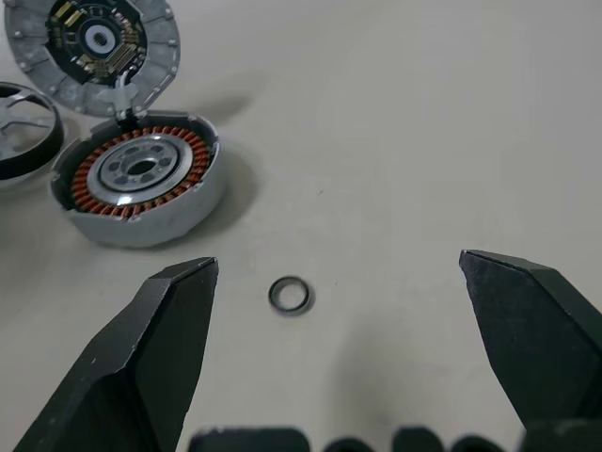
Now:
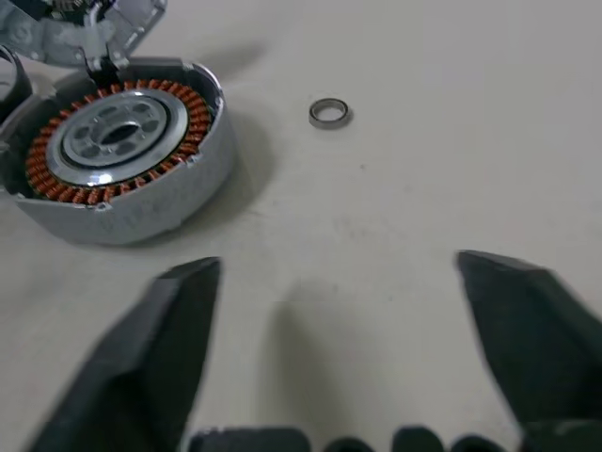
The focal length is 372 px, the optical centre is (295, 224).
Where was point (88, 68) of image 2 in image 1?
[117, 118]
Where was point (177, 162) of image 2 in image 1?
[185, 188]
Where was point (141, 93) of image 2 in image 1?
[157, 137]
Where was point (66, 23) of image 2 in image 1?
[102, 85]
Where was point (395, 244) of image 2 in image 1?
[342, 247]
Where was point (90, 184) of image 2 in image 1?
[122, 203]
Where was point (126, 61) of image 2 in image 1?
[145, 113]
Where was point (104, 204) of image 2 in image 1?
[135, 217]
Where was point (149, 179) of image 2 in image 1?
[165, 200]
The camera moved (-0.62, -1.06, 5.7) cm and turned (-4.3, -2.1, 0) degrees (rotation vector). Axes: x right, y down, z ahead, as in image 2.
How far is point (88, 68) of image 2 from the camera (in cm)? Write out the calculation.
In image 1: (117, 118)
Lens distortion: small
With the camera's turn undone = (117, 118) rotated by (4.3, 2.1, 0) degrees = (129, 89)
Shift in x = 129 - 88 = 41 px
Pixels from centre = 129 - 295 = -166 px
Depth = (focal length × move right - pixels from centre × move ahead) / shift = (372 × (-0.62) - (-166) × 5.7) / 41 = (-230.64 - (-946.2)) / 41 = 715.56 / 41 = 17.5 cm
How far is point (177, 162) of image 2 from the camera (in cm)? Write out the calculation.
In image 1: (185, 188)
Lens distortion: small
With the camera's turn undone = (185, 188) rotated by (4.3, 2.1, 0) degrees = (199, 160)
Shift in x = 199 - 177 = 22 px
Pixels from centre = 199 - 295 = -96 px
Depth = (focal length × move right - pixels from centre × move ahead) / shift = (372 × (-0.62) - (-96) × 5.7) / 22 = (-230.64 - (-547.2)) / 22 = 316.56 / 22 = 14.4 cm
